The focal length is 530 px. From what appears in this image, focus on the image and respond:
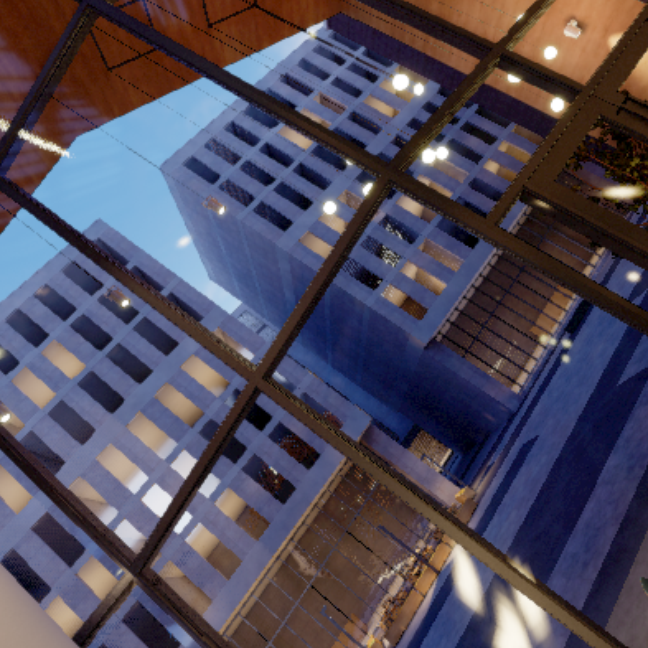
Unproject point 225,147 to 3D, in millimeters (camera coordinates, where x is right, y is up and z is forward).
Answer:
(-7126, 12925, 37758)

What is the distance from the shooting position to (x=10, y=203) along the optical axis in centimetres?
916

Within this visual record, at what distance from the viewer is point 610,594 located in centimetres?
795

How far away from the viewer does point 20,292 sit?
31.4m

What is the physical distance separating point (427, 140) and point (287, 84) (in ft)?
126

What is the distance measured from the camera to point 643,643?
228 inches

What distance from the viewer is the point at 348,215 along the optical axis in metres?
33.1

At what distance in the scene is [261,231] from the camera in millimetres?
32731

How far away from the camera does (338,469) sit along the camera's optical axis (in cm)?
2851

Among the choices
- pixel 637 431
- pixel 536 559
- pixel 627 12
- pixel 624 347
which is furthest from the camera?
pixel 624 347

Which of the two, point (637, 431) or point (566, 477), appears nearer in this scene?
point (637, 431)

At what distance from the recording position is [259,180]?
37994mm

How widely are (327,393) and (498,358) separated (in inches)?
597

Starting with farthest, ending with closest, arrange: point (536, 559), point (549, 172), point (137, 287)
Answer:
1. point (536, 559)
2. point (137, 287)
3. point (549, 172)

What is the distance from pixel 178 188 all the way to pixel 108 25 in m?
28.2

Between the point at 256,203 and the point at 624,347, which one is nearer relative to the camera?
the point at 624,347

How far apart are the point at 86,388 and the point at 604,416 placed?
1041 inches

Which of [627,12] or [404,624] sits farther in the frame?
[404,624]

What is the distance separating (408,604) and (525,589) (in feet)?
62.6

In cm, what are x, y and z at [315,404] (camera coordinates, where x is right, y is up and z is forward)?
(-39, -432, 2940)

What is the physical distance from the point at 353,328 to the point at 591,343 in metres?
16.8

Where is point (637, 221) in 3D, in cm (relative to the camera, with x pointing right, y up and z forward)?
(1839, 606, 2989)

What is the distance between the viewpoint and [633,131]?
15.7 ft
